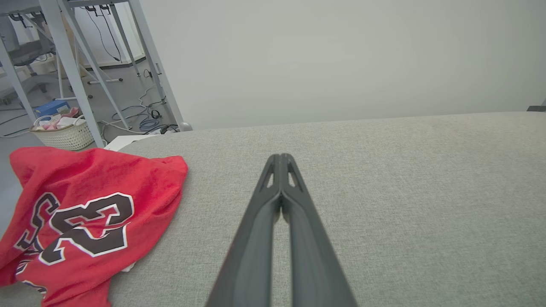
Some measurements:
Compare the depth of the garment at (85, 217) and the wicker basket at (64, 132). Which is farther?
wicker basket
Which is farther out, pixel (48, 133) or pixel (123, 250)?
pixel (48, 133)
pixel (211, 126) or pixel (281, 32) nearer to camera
pixel (281, 32)
